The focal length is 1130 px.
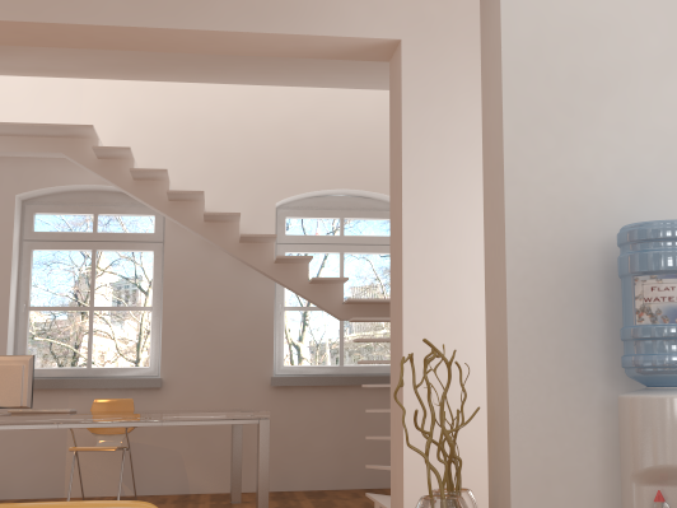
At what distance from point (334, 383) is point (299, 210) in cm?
172

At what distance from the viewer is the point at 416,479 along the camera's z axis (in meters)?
6.48

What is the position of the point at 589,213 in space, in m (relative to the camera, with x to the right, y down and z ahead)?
(0.95, -0.15, 4.22)

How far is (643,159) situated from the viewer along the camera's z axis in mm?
4260

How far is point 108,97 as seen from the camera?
1052 cm

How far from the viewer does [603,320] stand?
4174 millimetres

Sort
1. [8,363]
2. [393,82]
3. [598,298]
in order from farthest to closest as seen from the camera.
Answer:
1. [8,363]
2. [393,82]
3. [598,298]

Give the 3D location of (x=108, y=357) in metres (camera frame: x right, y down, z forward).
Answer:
(-2.41, 1.08, 12.33)

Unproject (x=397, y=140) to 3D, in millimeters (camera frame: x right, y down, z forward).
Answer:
(361, -691, 6858)

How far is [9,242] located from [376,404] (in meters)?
3.57

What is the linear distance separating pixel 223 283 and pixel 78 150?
1755 millimetres

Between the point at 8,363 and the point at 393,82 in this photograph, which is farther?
the point at 8,363

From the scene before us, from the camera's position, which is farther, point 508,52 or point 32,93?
point 32,93

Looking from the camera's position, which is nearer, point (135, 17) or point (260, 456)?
point (135, 17)

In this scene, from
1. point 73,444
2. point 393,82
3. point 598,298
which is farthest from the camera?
point 73,444

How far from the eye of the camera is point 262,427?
27.6 ft

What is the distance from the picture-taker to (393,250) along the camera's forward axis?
696 centimetres

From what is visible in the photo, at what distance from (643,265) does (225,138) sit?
23.5ft

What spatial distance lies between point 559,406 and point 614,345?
0.31 metres

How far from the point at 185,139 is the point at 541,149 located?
6.72 metres

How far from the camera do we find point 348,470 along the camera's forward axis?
10366mm

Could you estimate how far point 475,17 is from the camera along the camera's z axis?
6.82 m

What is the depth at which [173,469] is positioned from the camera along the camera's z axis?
10216mm
